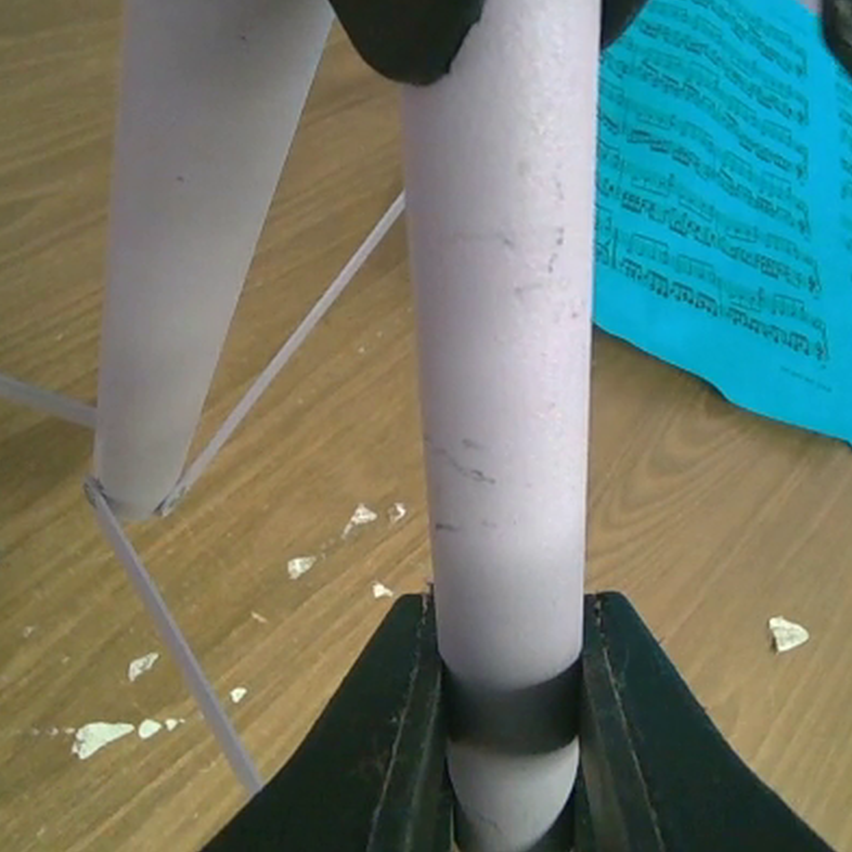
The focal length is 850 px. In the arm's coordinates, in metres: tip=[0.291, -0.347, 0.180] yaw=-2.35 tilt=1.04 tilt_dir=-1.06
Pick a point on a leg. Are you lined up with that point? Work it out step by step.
Leg: pixel (501, 137)
Spot straight below the gripper: (517, 647)
Gap right in the image ~ -0.025 m
Gap up in the image ~ 0.022 m
Image right, in the arm's axes = (cos(yaw), sin(yaw)) = (cos(-2.35), sin(-2.35)) = (-0.703, -0.711)
Image up, in the arm's axes = (-sin(yaw), cos(yaw)) = (0.711, -0.703)
Move = gap right * image right + gap up * image up = -0.025 * (-0.703, -0.711) + 0.022 * (0.711, -0.703) = (0.033, 0.002) m
New position = tip + move = (0.291, -0.347) + (0.033, 0.002) = (0.324, -0.345) m
Distance to move = sqrt(0.033**2 + 0.002**2) = 0.033 m
Lined up (within 0.02 m)? 0.033 >= 0.02, so no
